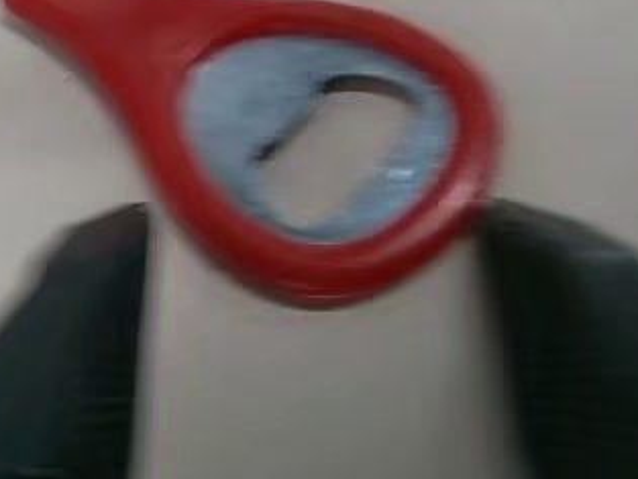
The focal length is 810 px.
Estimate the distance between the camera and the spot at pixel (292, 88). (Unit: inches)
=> In camera coordinates, the spot at pixel (292, 88) has a depth of 4 in.
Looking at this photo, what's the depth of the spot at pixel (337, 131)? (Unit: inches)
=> The z-distance from the camera to the spot at pixel (337, 131) is 4 in.
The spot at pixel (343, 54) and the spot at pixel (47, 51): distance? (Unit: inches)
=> The distance from the spot at pixel (343, 54) to the spot at pixel (47, 51) is 2 in.
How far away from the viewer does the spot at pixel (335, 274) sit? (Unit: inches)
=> The spot at pixel (335, 274) sits 4 in from the camera.
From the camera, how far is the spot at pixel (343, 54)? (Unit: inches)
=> The distance between the lens and the spot at pixel (343, 54) is 4 in.
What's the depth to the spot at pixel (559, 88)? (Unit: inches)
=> Seen from the camera, the spot at pixel (559, 88) lies at a depth of 4 in.
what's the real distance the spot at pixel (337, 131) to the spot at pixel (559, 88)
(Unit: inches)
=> The distance from the spot at pixel (337, 131) to the spot at pixel (559, 88) is 1 in.
